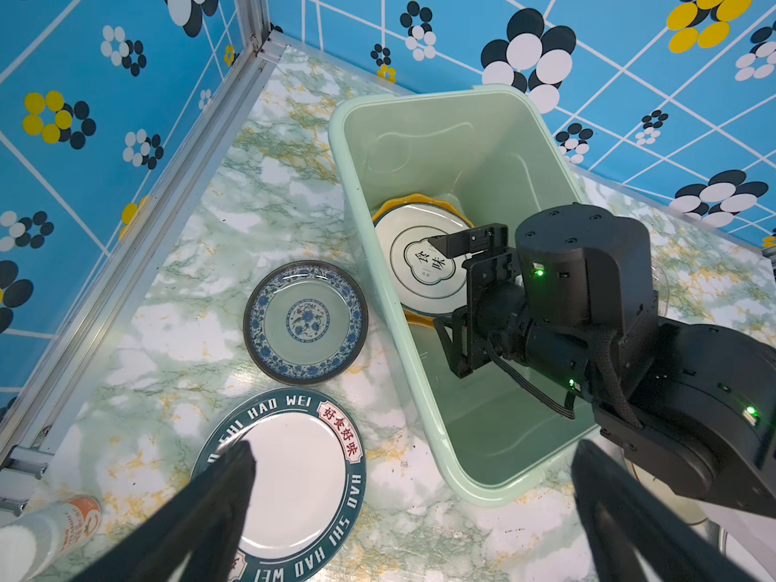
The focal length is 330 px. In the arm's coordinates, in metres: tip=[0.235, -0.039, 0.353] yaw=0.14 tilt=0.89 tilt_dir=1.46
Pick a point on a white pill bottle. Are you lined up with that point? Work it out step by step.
White pill bottle: at (18, 550)
Where the gripper would land if lowered vertically: (324, 423)
Gap right in the picture ≈ -0.220 m
Gap up in the picture ≈ -0.077 m
Picture right, in the arm's axes = (cos(yaw), sin(yaw)) = (cos(0.14), sin(0.14)) = (0.990, 0.140)
Picture up, in the arm's axes = (-sin(yaw), cos(yaw)) = (-0.140, 0.990)
Move = gap right · picture right + gap up · picture up = -0.220 · (0.990, 0.140) + (-0.077) · (-0.140, 0.990) = (-0.207, -0.107) m
Goal = tip + move = (0.235, -0.039) + (-0.207, -0.107) = (0.028, -0.146) m
Distance to move = √((-0.207)² + (-0.107)²) = 0.233 m
Lined up (within 0.02 m)? 0.233 ≥ 0.02, so no
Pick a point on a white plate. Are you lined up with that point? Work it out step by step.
White plate: at (428, 277)
Where the gripper would land if lowered vertically: (324, 423)
Gap right in the picture ≈ 0.133 m
Gap up in the picture ≈ 0.186 m
Picture right, in the arm's axes = (cos(yaw), sin(yaw)) = (cos(0.14), sin(0.14)) = (0.990, 0.140)
Picture up, in the arm's axes = (-sin(yaw), cos(yaw)) = (-0.140, 0.990)
Move = gap right · picture right + gap up · picture up = 0.133 · (0.990, 0.140) + 0.186 · (-0.140, 0.990) = (0.106, 0.203) m
Goal = tip + move = (0.235, -0.039) + (0.106, 0.203) = (0.341, 0.164) m
Distance to move = √(0.106² + 0.203²) = 0.229 m
Lined up (within 0.02 m)? 0.229 ≥ 0.02, so no
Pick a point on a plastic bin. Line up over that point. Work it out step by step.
Plastic bin: at (464, 148)
Where the gripper would land if lowered vertically: (324, 423)
Gap right in the picture ≈ 0.152 m
Gap up in the picture ≈ 0.330 m
Picture right, in the arm's axes = (cos(yaw), sin(yaw)) = (cos(0.14), sin(0.14)) = (0.990, 0.140)
Picture up, in the arm's axes = (-sin(yaw), cos(yaw)) = (-0.140, 0.990)
Move = gap right · picture right + gap up · picture up = 0.152 · (0.990, 0.140) + 0.330 · (-0.140, 0.990) = (0.104, 0.348) m
Goal = tip + move = (0.235, -0.039) + (0.104, 0.348) = (0.339, 0.309) m
Distance to move = √(0.104² + 0.348²) = 0.363 m
Lined up before the move (within 0.02 m)? 0.363 ≥ 0.02, so no
